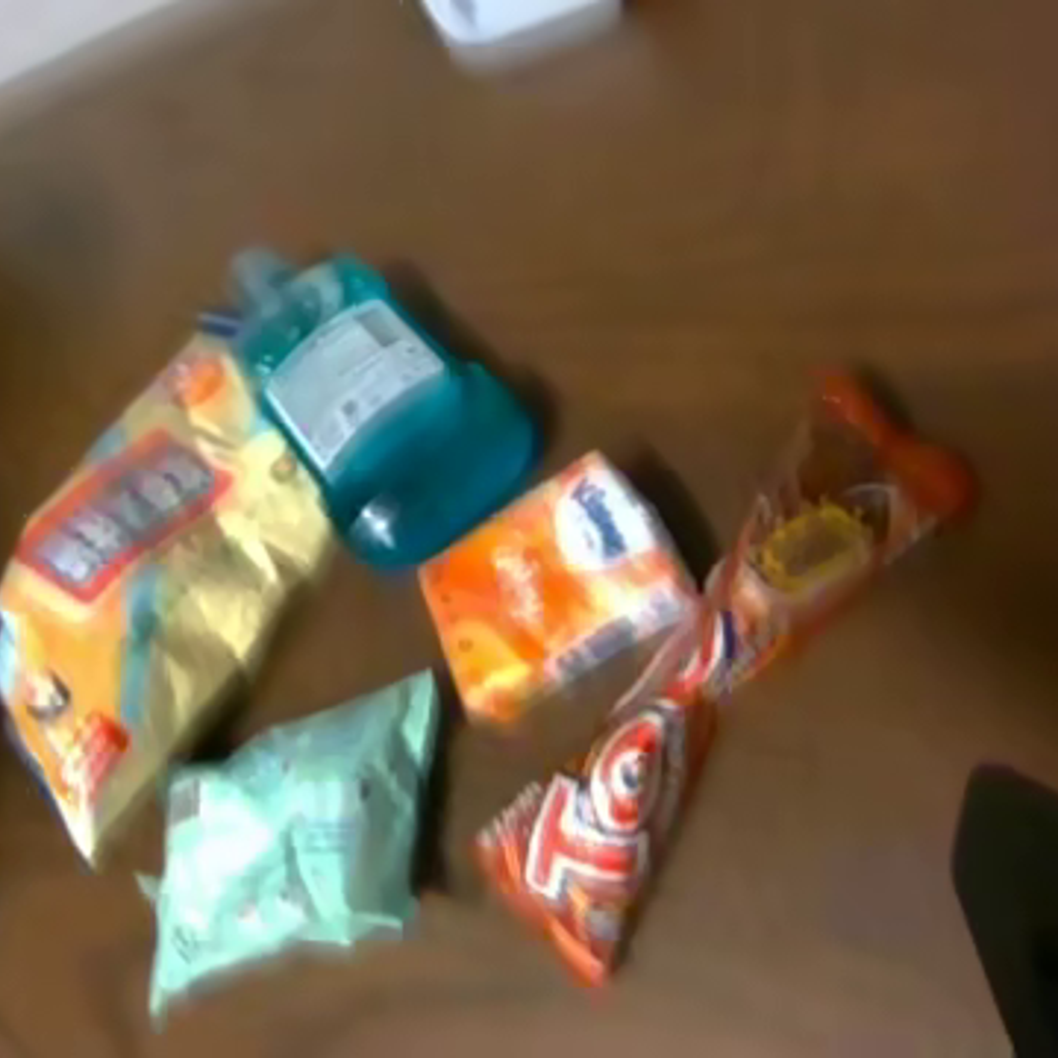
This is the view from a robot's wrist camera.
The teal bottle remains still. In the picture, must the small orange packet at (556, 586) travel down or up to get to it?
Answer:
Up.
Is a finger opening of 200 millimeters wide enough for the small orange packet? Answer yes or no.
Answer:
Yes.
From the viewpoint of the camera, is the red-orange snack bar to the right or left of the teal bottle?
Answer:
Right.
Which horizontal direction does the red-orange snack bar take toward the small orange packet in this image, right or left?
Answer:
Left.
